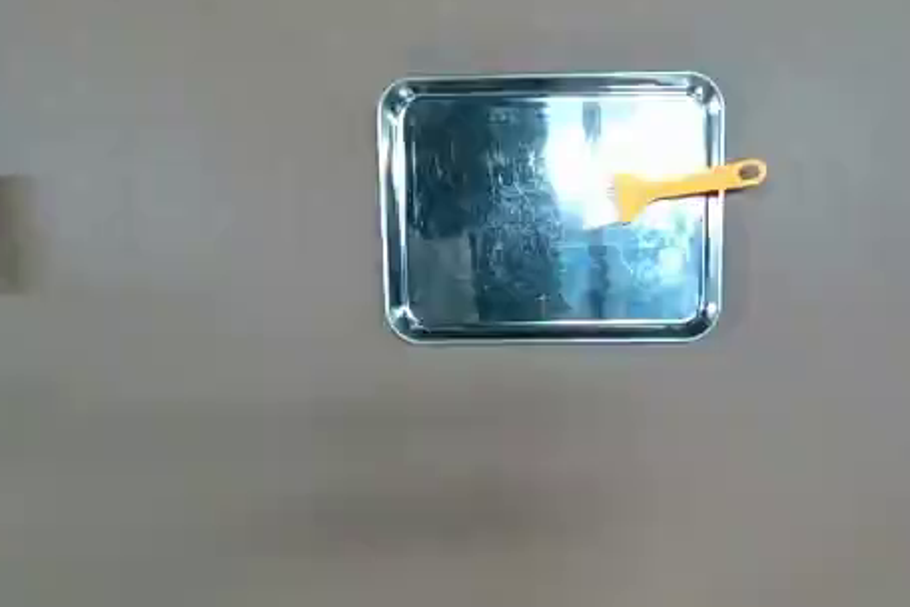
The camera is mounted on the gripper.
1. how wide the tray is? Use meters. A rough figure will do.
0.27
